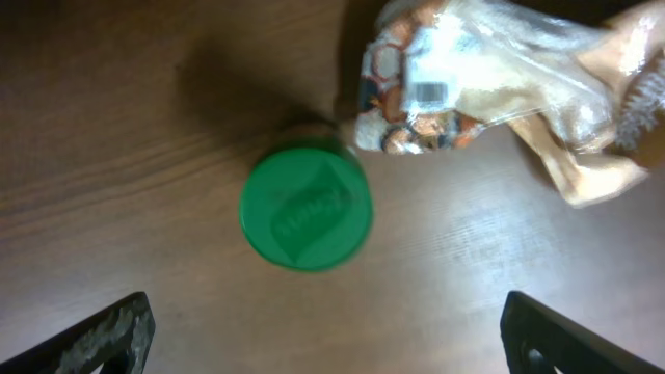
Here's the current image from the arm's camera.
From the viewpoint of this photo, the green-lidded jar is 16.2 cm away.
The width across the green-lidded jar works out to 6.6 cm.
